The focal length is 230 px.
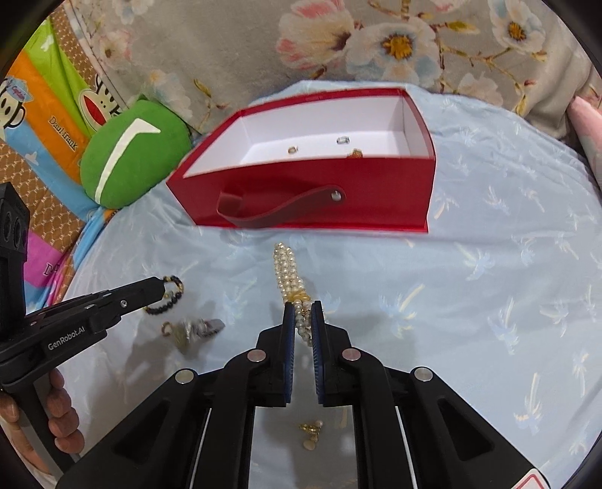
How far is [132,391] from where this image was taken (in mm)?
182

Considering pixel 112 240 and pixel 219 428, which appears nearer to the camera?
pixel 219 428

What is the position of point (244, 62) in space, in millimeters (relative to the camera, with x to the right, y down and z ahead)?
(-133, -438, 391)

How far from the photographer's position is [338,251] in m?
0.235

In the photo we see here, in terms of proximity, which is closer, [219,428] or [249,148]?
[219,428]

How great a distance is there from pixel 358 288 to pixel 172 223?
0.329 meters

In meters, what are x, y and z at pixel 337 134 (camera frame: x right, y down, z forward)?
(0.067, -0.225, 0.397)

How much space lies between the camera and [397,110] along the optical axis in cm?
32.7

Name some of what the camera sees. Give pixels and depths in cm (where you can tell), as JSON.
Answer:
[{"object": "red box", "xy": [320, 196], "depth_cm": 22.6}, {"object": "pearl bracelet", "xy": [292, 280]}]

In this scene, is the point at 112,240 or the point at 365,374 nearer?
the point at 365,374

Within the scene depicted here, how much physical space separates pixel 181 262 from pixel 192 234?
0.047m

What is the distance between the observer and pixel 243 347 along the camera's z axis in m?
0.198

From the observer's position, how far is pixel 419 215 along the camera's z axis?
21.9 cm

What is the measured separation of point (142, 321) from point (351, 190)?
0.983ft

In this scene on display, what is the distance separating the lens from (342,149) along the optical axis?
1.183 ft

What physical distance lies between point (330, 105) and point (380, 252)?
296 mm

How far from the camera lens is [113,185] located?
453 mm

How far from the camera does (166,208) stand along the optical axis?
40.4cm
